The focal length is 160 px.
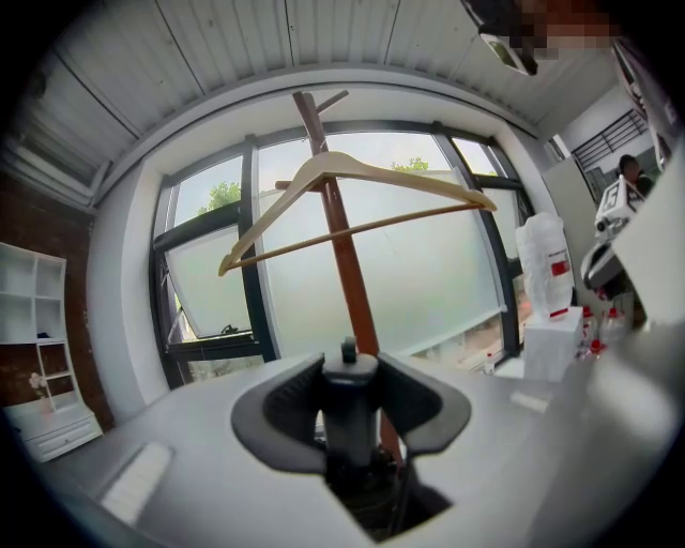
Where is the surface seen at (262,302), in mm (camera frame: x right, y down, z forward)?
(-443, 158, 798)

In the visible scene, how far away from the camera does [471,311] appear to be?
98.3 centimetres

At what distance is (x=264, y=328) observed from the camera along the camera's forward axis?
0.778m

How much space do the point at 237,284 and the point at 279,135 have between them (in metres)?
1.235

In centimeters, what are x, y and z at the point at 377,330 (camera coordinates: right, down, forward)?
(18.9, 34.7, 93.2)

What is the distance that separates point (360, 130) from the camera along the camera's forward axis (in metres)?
1.116

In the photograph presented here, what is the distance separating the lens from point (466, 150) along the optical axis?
127.1cm

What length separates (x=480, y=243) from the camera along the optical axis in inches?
41.63

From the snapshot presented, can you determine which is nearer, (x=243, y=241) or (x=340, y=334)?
(x=243, y=241)

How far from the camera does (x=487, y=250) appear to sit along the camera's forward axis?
1.043 metres

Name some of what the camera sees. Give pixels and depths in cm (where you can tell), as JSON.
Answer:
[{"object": "pale wooden hanger", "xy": [346, 161]}, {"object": "coat stand", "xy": [340, 247], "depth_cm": 22.6}, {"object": "umbrella", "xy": [350, 416]}]

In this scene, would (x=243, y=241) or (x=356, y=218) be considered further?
(x=356, y=218)

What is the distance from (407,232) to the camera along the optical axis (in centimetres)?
102.1

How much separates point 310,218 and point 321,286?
0.439 meters

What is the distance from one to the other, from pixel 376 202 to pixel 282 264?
0.740 meters

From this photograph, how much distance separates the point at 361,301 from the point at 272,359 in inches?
31.23

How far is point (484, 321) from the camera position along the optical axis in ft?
3.290

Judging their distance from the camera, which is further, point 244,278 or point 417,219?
point 417,219
